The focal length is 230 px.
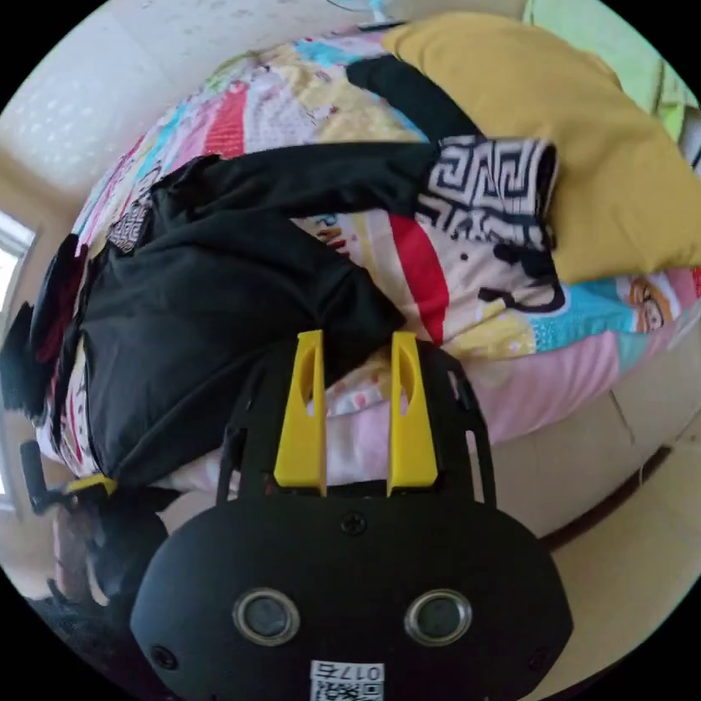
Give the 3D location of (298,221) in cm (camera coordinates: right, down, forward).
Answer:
(-4.8, -11.8, 19.3)

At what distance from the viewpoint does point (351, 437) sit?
151mm

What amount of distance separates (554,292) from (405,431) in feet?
0.509

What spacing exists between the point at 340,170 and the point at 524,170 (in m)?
0.168

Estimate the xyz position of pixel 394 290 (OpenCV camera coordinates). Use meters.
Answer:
(0.031, -0.043, 0.161)

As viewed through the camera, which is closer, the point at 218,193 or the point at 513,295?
the point at 513,295

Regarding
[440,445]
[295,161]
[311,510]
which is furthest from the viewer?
[295,161]

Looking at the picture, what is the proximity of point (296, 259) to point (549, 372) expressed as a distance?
0.190 m

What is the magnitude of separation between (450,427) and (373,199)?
181 millimetres

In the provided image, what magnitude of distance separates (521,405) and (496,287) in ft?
0.270

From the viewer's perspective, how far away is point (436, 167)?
0.153 m

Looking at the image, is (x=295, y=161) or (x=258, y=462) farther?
(x=295, y=161)

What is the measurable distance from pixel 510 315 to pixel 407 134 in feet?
0.770

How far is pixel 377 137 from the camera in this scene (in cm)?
20.2

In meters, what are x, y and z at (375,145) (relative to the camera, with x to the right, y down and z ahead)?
(0.025, -0.210, 0.185)

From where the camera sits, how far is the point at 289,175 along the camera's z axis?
0.664 ft

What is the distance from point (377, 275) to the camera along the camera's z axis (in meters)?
0.167

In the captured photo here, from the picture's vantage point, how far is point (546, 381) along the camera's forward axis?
0.125 m

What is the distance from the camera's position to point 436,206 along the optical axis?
157 millimetres

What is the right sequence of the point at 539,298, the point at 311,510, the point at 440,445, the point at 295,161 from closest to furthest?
the point at 311,510
the point at 440,445
the point at 539,298
the point at 295,161

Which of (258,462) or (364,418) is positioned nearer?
(258,462)

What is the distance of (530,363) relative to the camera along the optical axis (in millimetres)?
125

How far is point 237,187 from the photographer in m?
0.210
